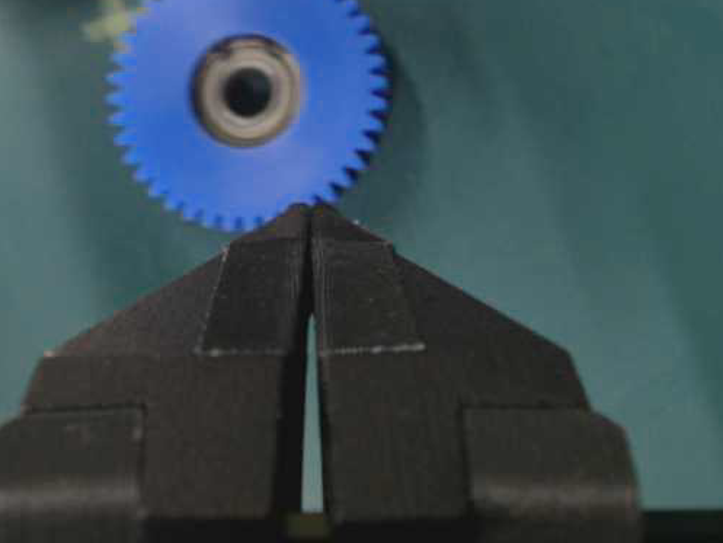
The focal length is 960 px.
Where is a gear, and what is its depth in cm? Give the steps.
Location: (250, 80)
Edge pixels: (120, 130), (379, 42)
Size in the image = √((379 - 120)² + (130 - 42)²) = 274 px
Real size ≈ 8.1 cm
Distance = focal length × real size / size in the image = 960 × 8.1 / 274 = 28.4 cm
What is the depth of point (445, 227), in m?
0.293
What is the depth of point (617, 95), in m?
0.289
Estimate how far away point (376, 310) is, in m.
0.104
